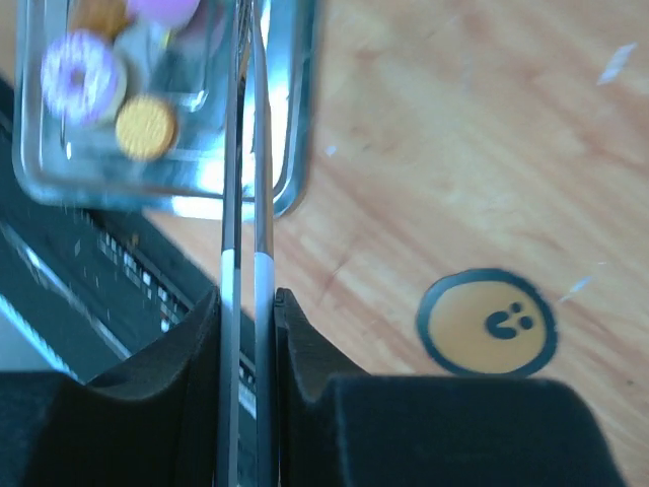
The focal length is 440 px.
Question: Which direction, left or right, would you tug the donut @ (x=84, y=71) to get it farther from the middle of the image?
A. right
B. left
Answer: B

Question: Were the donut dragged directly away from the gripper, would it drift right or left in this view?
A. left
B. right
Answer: A

